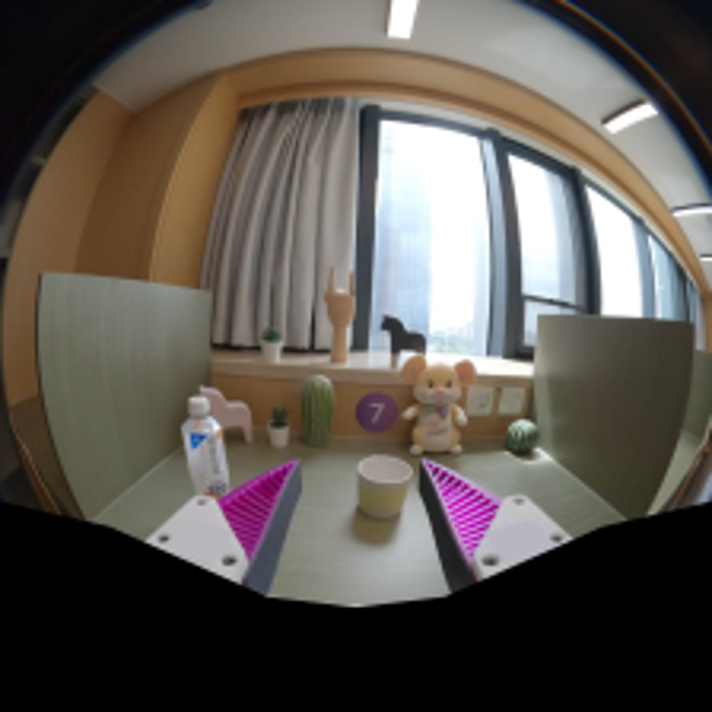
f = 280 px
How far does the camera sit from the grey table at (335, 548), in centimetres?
about 34.6 cm

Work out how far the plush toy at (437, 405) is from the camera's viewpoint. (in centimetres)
about 67.5 cm

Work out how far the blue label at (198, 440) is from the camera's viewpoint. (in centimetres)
about 32.5 cm

